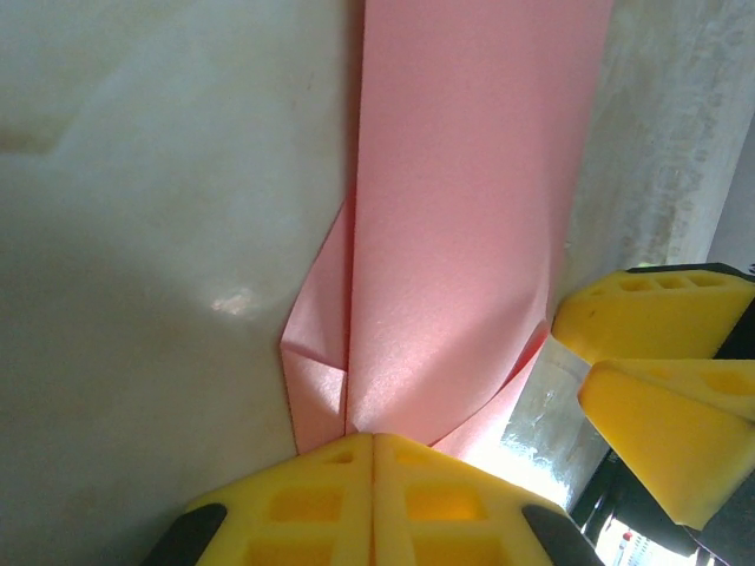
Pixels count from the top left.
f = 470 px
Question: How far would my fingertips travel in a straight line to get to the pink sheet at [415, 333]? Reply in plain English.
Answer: The straight-line distance between the gripper tips and the pink sheet at [415, 333] is 2.6cm.

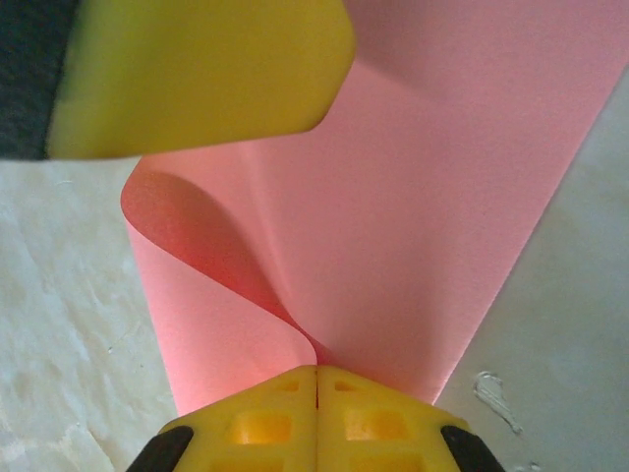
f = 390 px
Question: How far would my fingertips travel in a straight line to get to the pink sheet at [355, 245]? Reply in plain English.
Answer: The straight-line distance between the gripper tips and the pink sheet at [355, 245] is 3.6cm.

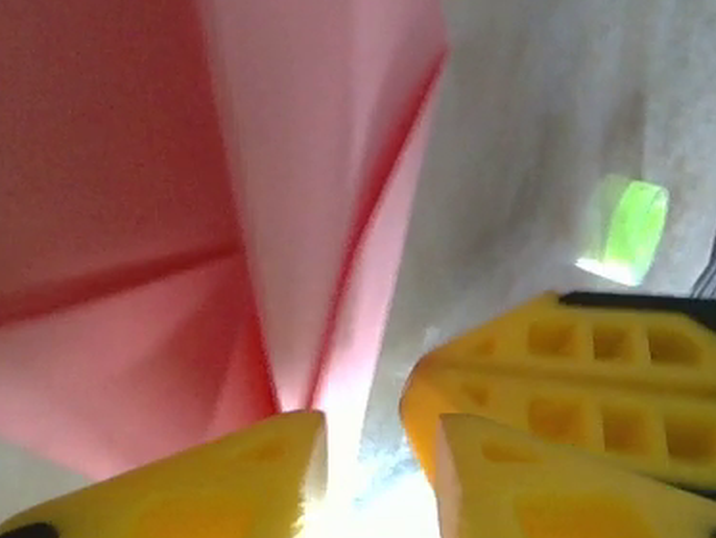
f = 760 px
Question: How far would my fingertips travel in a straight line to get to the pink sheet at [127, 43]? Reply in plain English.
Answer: The straight-line distance between the gripper tips and the pink sheet at [127, 43] is 6.4cm.

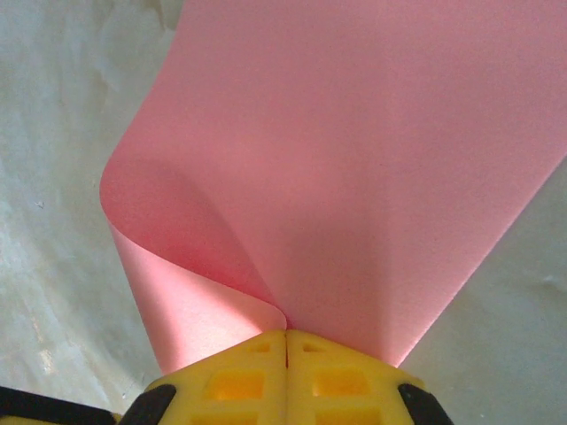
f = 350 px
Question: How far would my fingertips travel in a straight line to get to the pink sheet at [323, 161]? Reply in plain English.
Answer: The straight-line distance between the gripper tips and the pink sheet at [323, 161] is 5.0cm.

